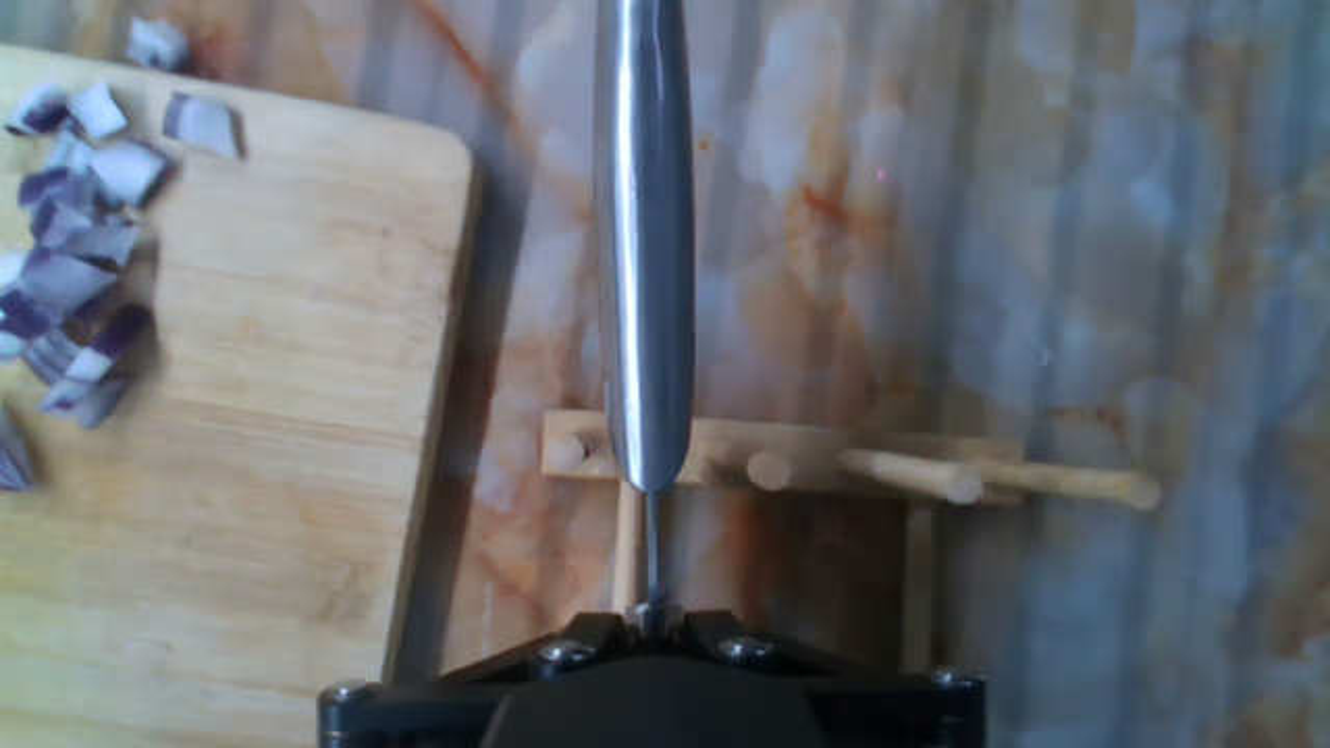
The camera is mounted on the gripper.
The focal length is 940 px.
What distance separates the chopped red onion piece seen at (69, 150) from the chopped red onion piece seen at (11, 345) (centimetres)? about 6.1 cm
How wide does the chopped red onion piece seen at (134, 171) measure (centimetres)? about 2.0 cm
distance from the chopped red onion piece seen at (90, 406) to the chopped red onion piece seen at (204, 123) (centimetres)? about 9.0 cm
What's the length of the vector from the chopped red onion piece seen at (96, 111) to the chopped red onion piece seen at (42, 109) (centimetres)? about 1.4 cm
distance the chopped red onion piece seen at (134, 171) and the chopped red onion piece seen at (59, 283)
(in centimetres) about 3.9 cm
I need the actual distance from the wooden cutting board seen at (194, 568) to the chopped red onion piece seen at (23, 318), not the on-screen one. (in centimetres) about 8.6 cm
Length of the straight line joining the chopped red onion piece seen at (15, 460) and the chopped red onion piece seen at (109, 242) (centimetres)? about 7.0 cm
